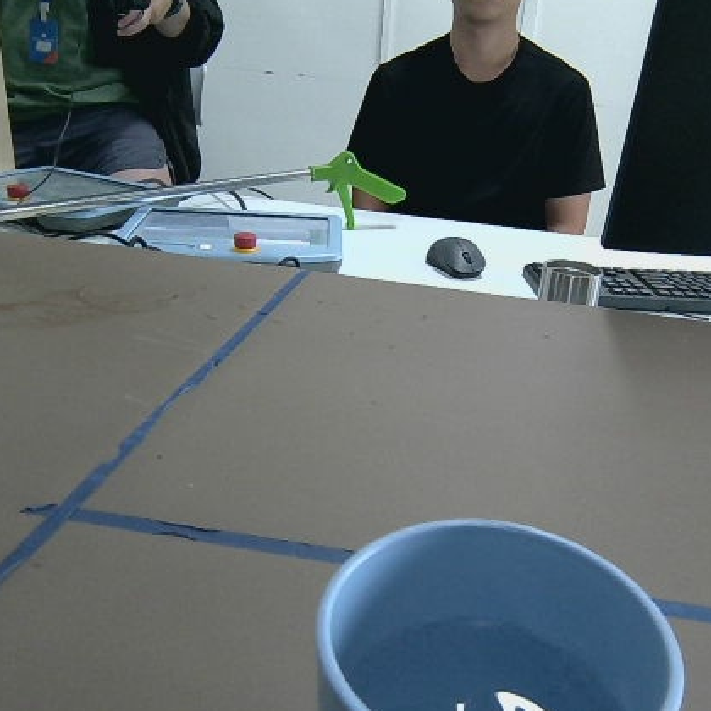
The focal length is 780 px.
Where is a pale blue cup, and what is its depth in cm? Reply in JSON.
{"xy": [493, 657], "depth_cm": 21.0}
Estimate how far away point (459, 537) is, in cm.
20.1
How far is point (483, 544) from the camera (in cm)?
20.2
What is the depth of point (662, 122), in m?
0.704
